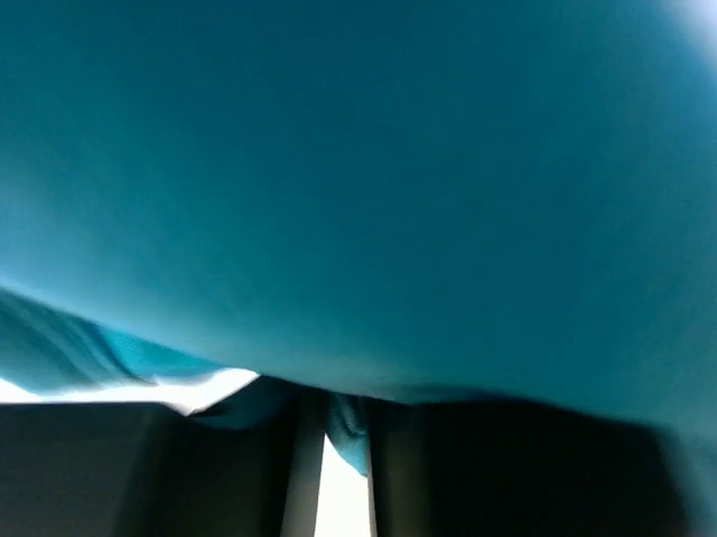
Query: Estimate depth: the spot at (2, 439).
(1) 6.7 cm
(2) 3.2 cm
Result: (2)
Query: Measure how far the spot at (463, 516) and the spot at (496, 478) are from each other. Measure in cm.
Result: 0.8 cm.
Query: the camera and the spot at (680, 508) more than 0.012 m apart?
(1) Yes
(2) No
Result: (1)
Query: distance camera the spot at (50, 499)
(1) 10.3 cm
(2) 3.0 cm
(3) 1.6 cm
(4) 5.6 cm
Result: (2)
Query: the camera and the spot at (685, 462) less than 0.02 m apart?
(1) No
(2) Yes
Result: (1)
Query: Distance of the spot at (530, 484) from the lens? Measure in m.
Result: 0.030 m.
